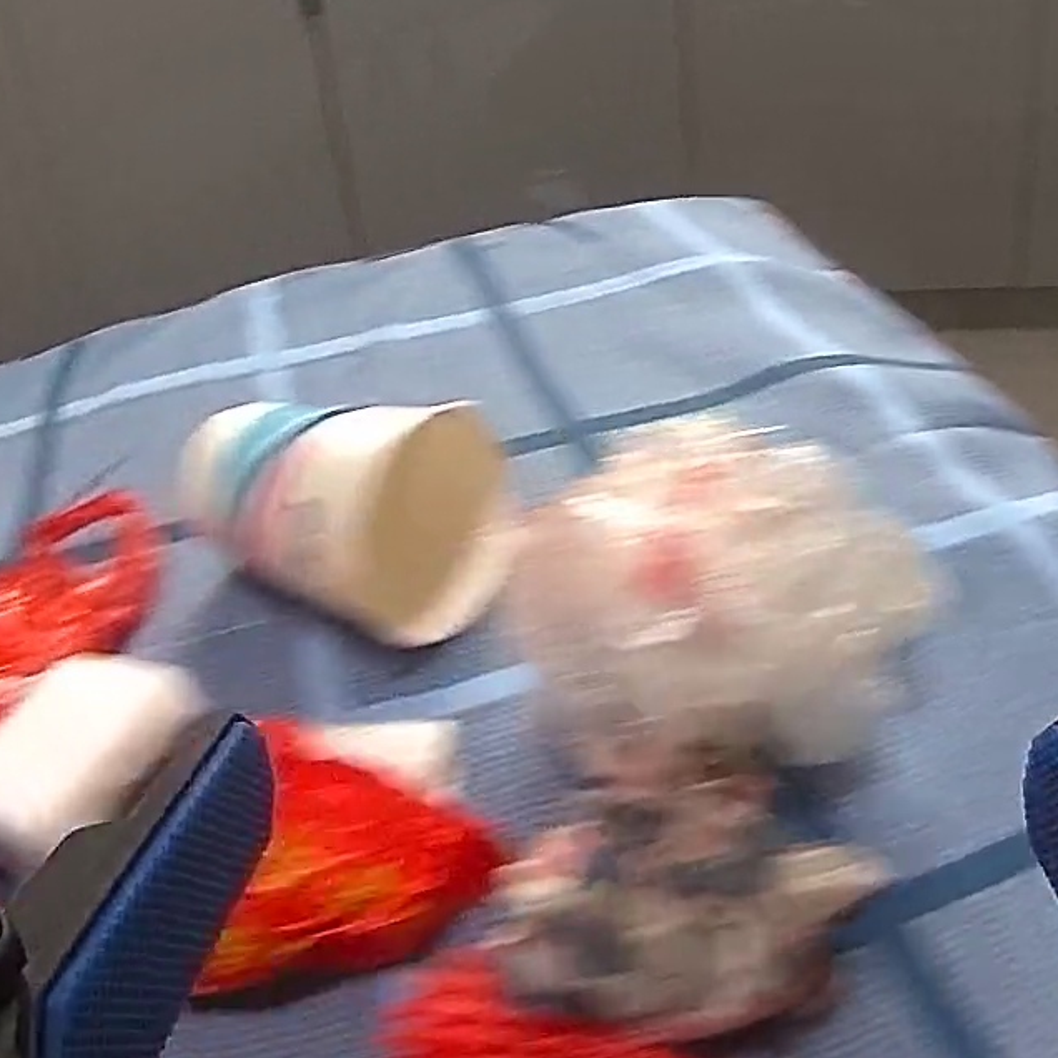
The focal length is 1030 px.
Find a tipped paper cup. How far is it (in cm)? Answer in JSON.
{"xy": [363, 531], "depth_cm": 25.8}
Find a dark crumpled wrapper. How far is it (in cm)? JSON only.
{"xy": [679, 905], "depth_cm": 17.3}
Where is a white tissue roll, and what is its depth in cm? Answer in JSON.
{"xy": [72, 756], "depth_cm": 19.0}
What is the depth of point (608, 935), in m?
0.169
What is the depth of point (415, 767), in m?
0.239
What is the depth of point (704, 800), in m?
0.198
